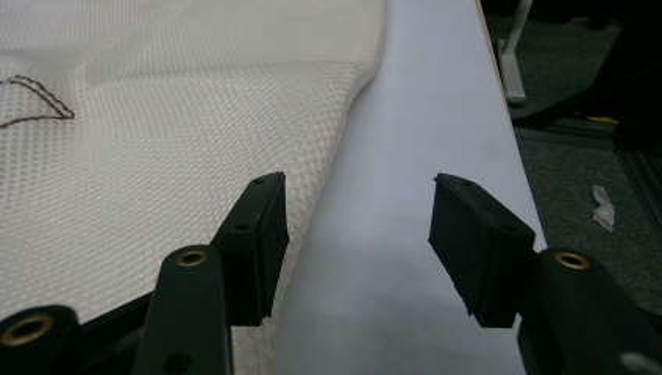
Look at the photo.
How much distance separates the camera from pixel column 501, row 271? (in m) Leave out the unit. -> 0.073
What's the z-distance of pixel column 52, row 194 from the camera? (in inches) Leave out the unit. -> 6.6
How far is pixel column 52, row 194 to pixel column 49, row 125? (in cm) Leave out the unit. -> 5.8
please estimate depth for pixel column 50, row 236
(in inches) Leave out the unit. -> 5.9
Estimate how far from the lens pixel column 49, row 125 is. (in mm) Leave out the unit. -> 199
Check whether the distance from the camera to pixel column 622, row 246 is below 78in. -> Yep
